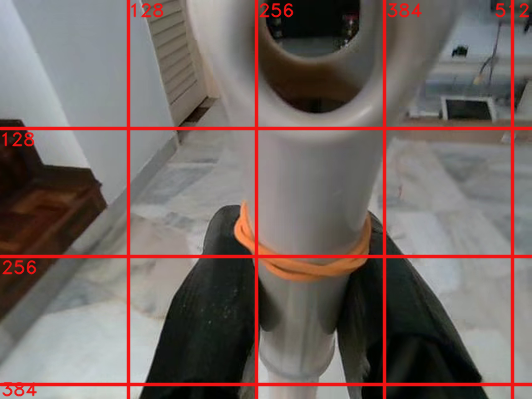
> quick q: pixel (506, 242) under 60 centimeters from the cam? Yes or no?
No
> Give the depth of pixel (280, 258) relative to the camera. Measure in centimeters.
6.2 centimeters
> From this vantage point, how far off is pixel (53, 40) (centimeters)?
92.3 centimeters
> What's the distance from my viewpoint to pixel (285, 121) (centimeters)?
6.5 centimeters
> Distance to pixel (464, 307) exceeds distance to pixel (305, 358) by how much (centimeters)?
78.6 centimeters
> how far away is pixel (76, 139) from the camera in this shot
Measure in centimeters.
101.6 centimeters
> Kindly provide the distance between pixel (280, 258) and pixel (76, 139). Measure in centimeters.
113.2 centimeters
